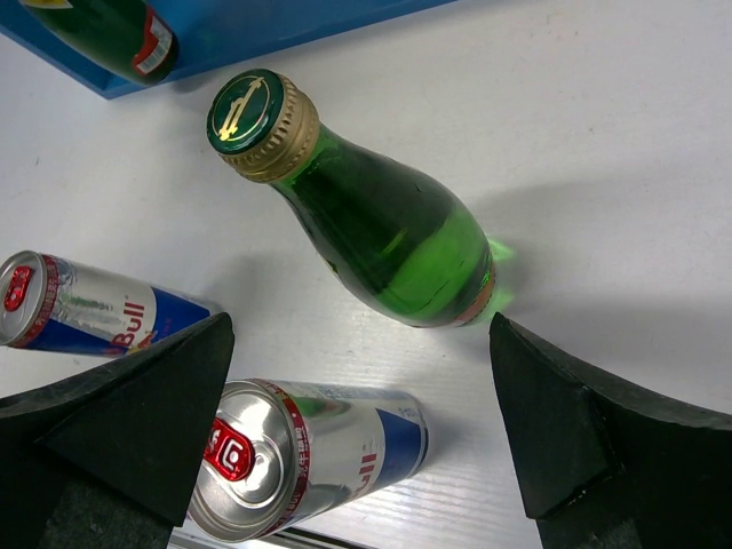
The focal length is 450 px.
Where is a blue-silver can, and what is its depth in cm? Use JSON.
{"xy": [64, 305], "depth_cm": 23.6}
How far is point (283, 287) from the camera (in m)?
0.33
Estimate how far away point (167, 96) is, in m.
0.45
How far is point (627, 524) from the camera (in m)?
0.07
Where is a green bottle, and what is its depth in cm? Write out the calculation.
Pixel: (395, 235)
Opposite edges: (314, 246), (386, 157)
Span in the image = √((386 − 314)² + (246 − 157)²) = 114 px
Actual span ≈ 4.0 cm
Distance = focal length × actual span ÷ span in the image = 450 × 4.0 ÷ 114 = 15.8 cm
